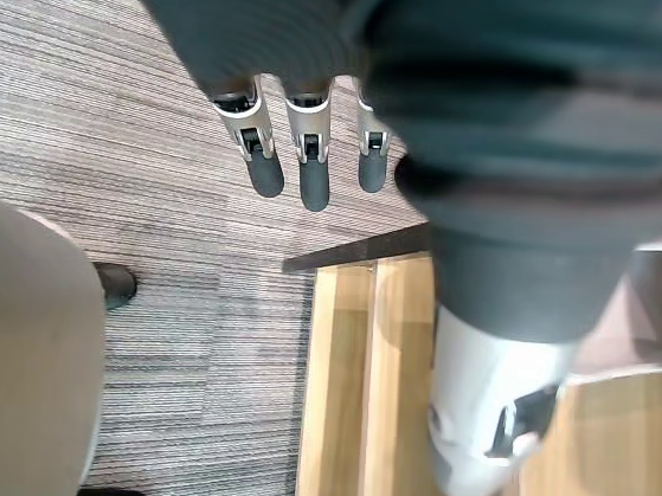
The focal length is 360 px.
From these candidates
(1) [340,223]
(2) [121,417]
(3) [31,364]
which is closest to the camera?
(3) [31,364]

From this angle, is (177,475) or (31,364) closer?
(31,364)

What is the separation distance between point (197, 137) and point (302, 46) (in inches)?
20.38

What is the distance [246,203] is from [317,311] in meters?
0.206

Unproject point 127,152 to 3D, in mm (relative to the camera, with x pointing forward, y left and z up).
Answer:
(500, 282, 133)

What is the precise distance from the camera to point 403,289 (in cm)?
32.6

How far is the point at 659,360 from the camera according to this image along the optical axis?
17.5cm

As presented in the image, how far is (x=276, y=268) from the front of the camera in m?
0.570

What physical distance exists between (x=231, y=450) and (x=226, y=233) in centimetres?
31.9

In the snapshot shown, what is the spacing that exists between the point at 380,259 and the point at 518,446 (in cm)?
24.3

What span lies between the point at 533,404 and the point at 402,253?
213 mm

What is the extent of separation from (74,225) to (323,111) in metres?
0.467

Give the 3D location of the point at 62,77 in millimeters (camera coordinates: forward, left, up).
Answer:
(478, 356, 226)

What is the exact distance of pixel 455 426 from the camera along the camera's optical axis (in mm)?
67

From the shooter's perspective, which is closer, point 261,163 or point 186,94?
point 261,163

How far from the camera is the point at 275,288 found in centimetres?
56.7

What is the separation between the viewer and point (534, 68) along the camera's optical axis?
0.042 metres

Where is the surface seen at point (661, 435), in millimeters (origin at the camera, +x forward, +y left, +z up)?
(210, -201, -114)

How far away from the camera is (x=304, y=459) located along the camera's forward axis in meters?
0.483

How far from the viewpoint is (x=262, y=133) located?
14.1 centimetres

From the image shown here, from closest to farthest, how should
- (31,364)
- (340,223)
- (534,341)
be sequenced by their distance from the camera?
(534,341)
(31,364)
(340,223)

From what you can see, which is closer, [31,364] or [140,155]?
[31,364]

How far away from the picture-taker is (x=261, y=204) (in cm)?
56.9
